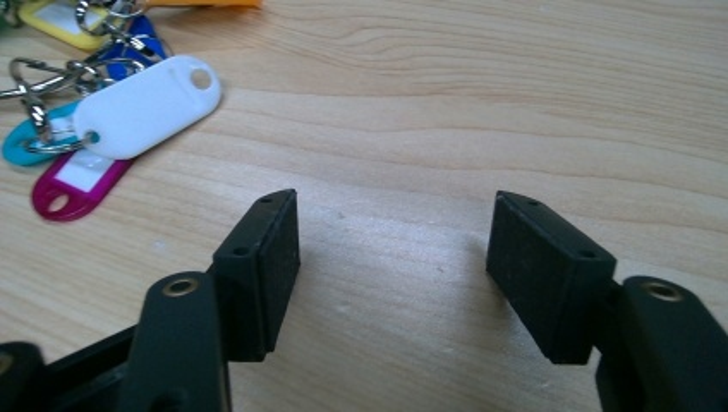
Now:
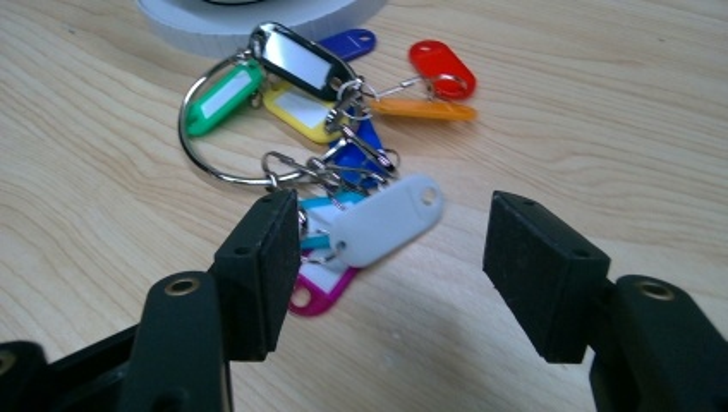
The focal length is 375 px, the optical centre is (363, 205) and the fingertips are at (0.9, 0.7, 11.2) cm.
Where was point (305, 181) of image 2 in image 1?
[68, 88]
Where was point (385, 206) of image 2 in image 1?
[143, 92]
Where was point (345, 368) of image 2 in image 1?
[109, 263]
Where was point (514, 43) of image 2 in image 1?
out of view
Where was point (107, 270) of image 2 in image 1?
out of view
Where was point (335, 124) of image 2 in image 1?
[102, 26]
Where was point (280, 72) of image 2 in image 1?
out of view
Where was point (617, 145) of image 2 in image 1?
[404, 15]
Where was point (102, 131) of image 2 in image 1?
out of view
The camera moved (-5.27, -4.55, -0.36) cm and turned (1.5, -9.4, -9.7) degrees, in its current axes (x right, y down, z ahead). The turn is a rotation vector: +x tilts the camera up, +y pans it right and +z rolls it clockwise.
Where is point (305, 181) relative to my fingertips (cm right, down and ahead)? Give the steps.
Match in image 1: (68, 88)
Lens distortion: small
Without the rotation = (68, 88) rotated by (-1.5, 9.4, 9.7) degrees = (178, 72)
Disparity in x = 178 - 305 = -127 px
Pixels from centre = 178 - 363 = -185 px
Depth = (focal length · move right - pixels from centre · move ahead) / disparity = (375 · (-5.27) - (-185) · (-0.36)) / (-127) = (-1976.25 - 66.6) / (-127) = -2042.85 / (-127) = 16.1 cm
Right of the camera = (x - centre x) · depth / focal length = (305 - 363) · 16.1 / 375 = -2.5 cm
Down from the camera = (y - centre y) · depth / focal length = (181 - 205) · 16.1 / 375 = -1.0 cm
Offset = (right, down, depth) - fingertips = (-2.5, -1.0, 16.1) - (0.9, 0.7, 11.2) = (-3.4, -1.7, 4.9) cm
Between the fingers? no
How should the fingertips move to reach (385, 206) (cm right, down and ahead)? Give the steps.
Match in image 1: (143, 92)
Lens distortion: small
Without the rotation = (143, 92) rotated by (-1.5, 9.4, 9.7) degrees = (239, 83)
Disparity in x = 239 - 385 = -146 px
Pixels from centre = 239 - 363 = -124 px
Depth = (focal length · move right - pixels from centre · move ahead) / disparity = (375 · (-5.27) - (-124) · (-0.36)) / (-146) = (-1976.25 - 44.64) / (-146) = -2020.89 / (-146) = 13.8 cm
Right of the camera = (x - centre x) · depth / focal length = (385 - 363) · 13.8 / 375 = 0.8 cm
Down from the camera = (y - centre y) · depth / focal length = (206 - 205) · 13.8 / 375 = 0.0 cm
Offset = (right, down, depth) - fingertips = (0.8, 0.0, 13.8) - (0.9, 0.7, 11.2) = (-0.1, -0.7, 2.6) cm
Between the fingers? no
